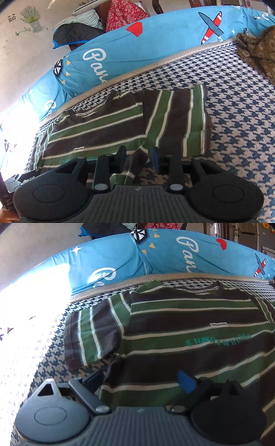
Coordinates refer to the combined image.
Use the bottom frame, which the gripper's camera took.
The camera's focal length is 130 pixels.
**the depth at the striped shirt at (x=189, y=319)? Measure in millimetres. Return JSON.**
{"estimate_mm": 216}

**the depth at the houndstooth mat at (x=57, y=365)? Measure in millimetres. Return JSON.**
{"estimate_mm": 186}

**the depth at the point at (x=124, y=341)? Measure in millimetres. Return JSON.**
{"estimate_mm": 191}

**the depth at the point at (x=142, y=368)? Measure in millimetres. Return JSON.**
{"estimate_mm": 162}

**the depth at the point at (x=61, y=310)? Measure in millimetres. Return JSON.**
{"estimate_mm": 312}

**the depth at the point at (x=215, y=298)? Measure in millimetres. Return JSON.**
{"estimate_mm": 252}

